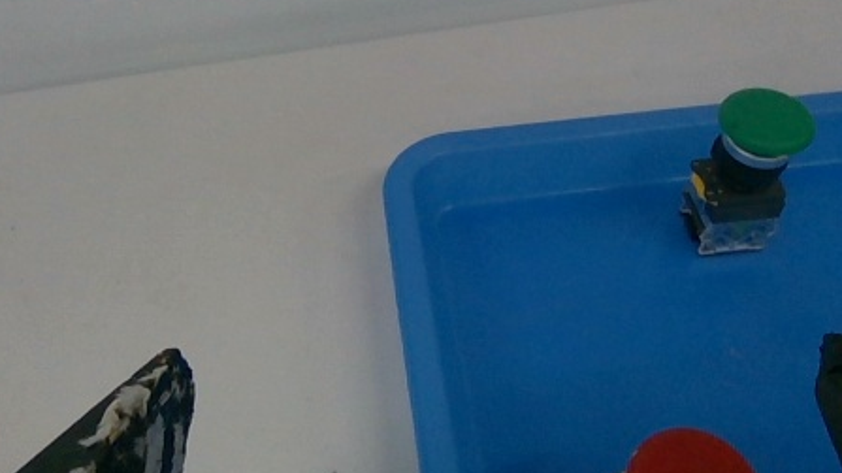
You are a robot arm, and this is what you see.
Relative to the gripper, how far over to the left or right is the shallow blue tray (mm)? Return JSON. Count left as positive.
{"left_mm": -46}
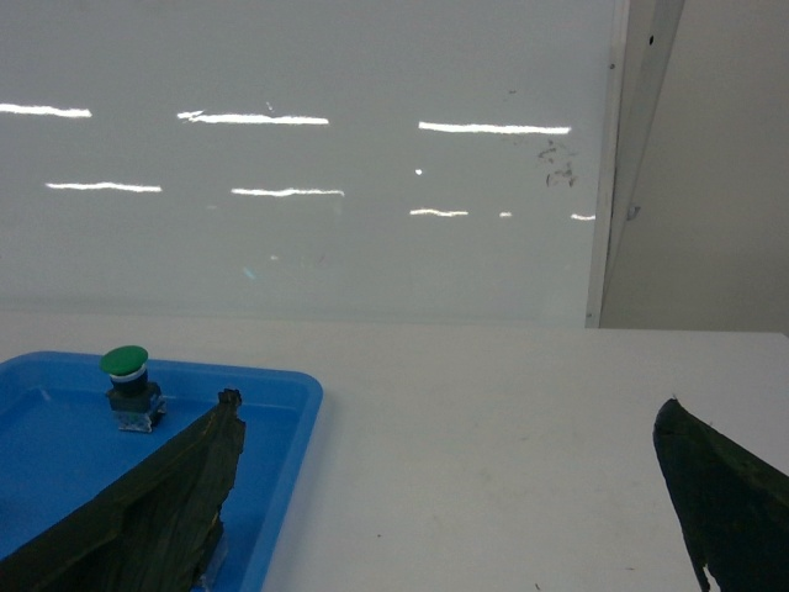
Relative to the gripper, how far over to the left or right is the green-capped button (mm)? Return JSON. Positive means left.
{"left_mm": 252}
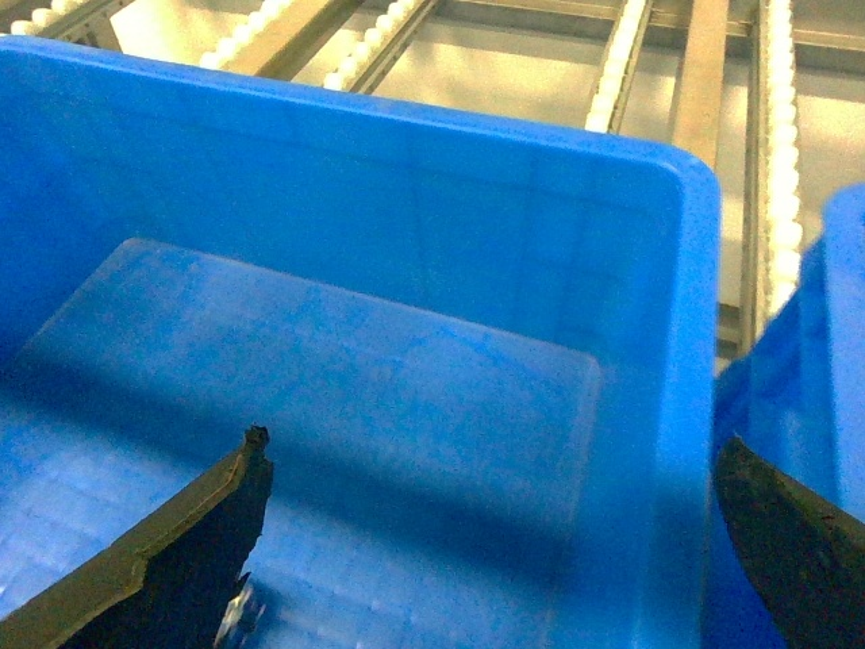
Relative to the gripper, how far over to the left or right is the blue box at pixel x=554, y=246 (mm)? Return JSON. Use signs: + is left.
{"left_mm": -47}
